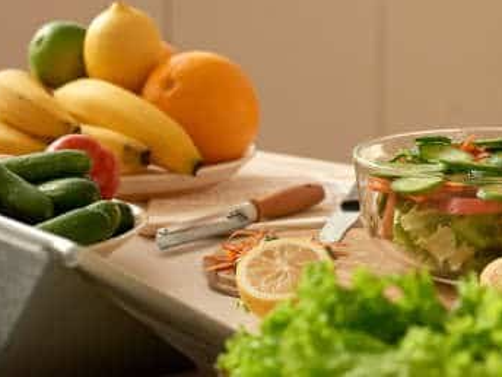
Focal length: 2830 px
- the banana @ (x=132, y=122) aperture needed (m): 0.03
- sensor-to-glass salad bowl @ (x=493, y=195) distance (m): 1.88
